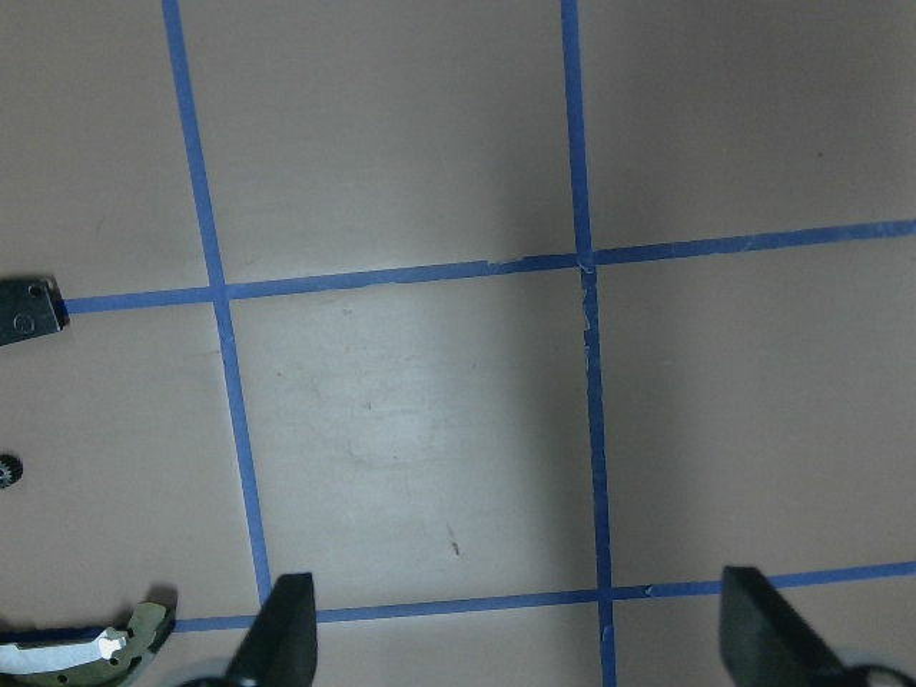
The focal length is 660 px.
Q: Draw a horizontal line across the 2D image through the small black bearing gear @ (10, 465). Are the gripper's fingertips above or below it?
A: The gripper's fingertips appear below the small black bearing gear @ (10, 465) in the 2D image.
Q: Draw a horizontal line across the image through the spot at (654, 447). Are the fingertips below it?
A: Yes.
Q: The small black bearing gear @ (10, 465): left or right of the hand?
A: My answer: left.
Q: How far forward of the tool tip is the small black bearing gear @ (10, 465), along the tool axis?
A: About 0.294 m.
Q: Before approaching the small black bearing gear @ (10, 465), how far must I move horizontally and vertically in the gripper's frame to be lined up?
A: Shift 0.330 m left and 0.060 m down.
